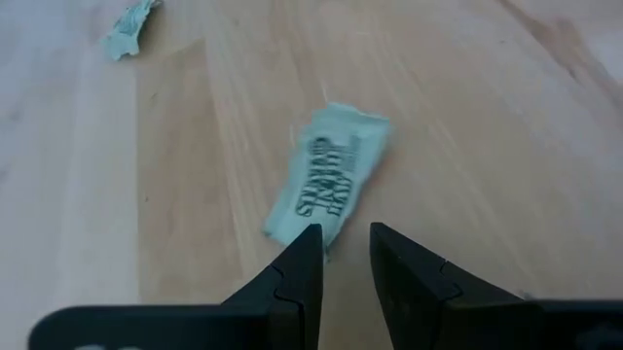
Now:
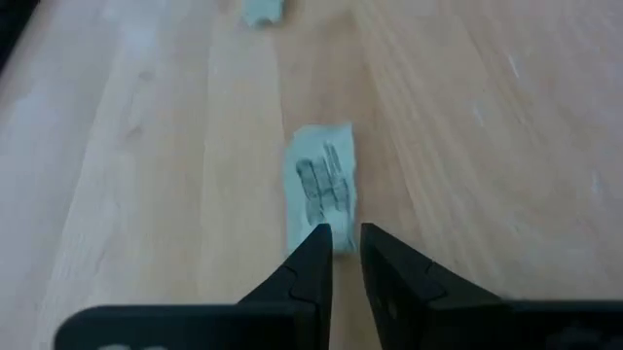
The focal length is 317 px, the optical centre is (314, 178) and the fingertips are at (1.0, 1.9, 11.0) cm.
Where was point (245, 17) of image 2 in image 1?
[108, 50]
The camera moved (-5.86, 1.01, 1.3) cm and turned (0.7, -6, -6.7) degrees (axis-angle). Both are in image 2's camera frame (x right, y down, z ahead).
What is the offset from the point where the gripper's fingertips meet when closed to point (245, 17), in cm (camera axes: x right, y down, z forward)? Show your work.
In image 1: (108, 50)
Lens distortion: small
Without the rotation = (108, 50) rotated by (-0.7, 6, 6.7) degrees = (168, 42)
Shift in x = 168 - 245 = -77 px
Pixels from centre = 168 - 314 = -146 px
Depth = (focal length * move right - pixels from centre * move ahead) / shift = (317 * (-5.86) - (-146) * 1.3) / (-77) = (-1857.62 - (-189.8)) / (-77) = -1667.82 / (-77) = 21.7 cm
Right of the camera ~ -4.7 cm
Down from the camera ~ -11.2 cm
Offset = (right, down, depth) - fingertips = (-4.7, -11.2, 21.7) - (1.0, 1.9, 11.0) = (-5.7, -13.1, 10.7) cm
If I closed now, would that point be between the fingertips? no
